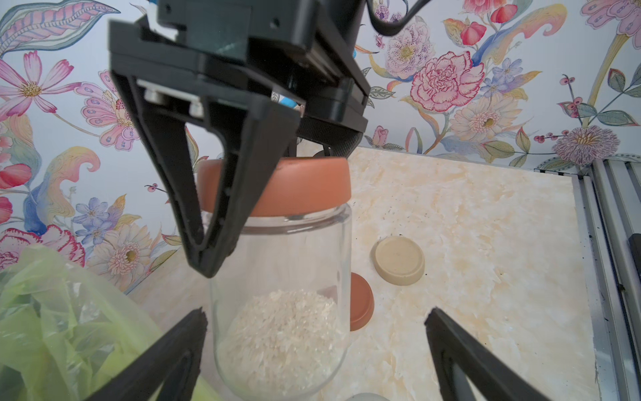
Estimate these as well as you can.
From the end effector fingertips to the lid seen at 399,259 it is 32.8 cm.
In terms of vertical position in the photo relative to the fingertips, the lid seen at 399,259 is further up.
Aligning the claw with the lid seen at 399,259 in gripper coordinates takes 14.1 cm to the right and 17.9 cm down.
